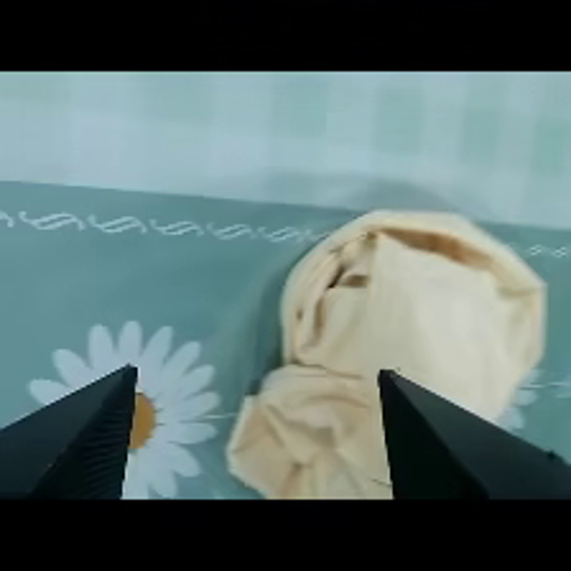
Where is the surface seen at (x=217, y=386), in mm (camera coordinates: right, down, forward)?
(-29, 55, 371)

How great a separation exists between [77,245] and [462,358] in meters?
0.241

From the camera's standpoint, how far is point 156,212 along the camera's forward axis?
0.336 metres

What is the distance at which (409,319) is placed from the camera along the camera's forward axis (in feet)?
1.195

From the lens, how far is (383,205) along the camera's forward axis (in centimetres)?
41.4

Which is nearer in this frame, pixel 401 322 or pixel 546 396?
pixel 401 322

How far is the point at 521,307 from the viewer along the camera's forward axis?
0.431 meters

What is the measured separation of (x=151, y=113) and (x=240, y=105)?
0.176 ft

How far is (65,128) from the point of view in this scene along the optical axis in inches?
12.03

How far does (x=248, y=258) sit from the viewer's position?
36.9 centimetres

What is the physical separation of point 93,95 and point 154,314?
0.120 meters

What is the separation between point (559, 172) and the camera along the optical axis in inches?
19.53

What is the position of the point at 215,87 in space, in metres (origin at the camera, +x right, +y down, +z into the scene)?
(-0.028, -0.116, 0.341)

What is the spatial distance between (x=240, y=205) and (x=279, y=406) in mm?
123

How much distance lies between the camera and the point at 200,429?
368mm

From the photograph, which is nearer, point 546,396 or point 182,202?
point 182,202

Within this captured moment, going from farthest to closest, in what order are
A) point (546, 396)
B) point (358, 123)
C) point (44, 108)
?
point (546, 396) → point (358, 123) → point (44, 108)

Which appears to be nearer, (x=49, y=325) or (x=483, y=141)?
(x=49, y=325)

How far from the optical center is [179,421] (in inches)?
14.21

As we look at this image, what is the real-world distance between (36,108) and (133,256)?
8.8 centimetres

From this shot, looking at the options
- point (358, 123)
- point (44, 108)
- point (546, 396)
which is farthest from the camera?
point (546, 396)

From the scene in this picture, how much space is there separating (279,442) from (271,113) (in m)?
0.201

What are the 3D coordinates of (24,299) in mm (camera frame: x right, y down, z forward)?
(-122, 2, 308)
